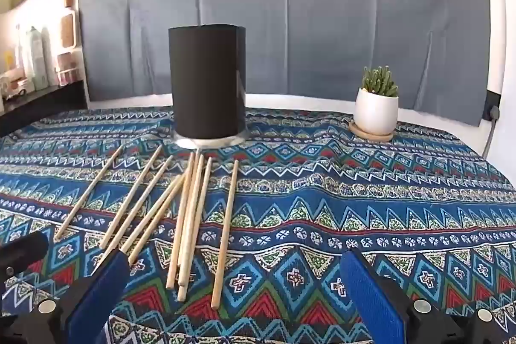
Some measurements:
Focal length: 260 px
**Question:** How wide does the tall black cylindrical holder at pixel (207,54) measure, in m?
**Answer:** 0.10 meters

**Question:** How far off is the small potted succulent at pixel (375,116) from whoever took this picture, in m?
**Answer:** 0.37 meters

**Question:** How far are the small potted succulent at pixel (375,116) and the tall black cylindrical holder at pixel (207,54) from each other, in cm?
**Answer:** 28 centimeters

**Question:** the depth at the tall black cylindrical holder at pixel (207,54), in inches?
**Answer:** 12 inches

